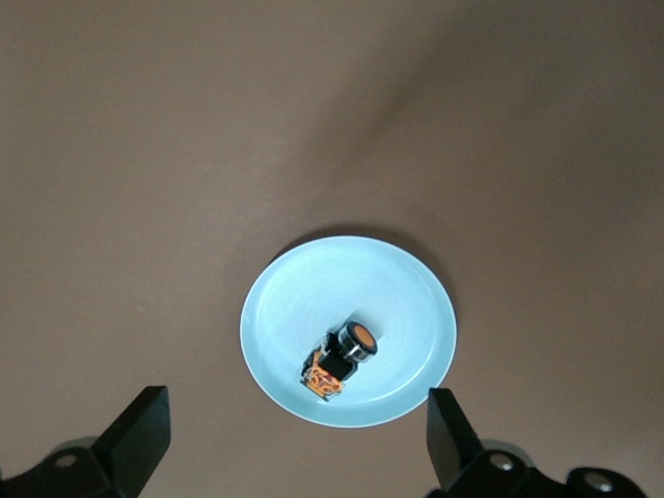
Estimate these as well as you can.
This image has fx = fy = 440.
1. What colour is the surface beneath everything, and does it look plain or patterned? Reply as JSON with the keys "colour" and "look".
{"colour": "brown", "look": "plain"}
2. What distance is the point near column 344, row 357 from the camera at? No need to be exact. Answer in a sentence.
The depth is 370mm.
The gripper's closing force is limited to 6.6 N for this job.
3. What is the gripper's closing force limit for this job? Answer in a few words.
6.6 N
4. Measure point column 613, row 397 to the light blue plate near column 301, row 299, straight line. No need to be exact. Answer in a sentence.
My estimate is 302mm.
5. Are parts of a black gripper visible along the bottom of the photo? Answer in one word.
Yes
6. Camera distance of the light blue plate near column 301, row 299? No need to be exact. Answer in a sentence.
I'd say 381mm.
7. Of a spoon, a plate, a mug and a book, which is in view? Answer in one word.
Plate
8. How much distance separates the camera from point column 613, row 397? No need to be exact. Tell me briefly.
Roughly 404mm from the viewpoint.
